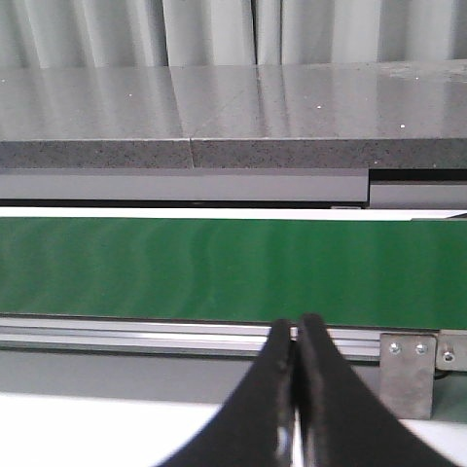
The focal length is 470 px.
Operator: For a two-finger grasp, how wide is the small metal bracket at 407,354, in m?
Robot: 0.032 m
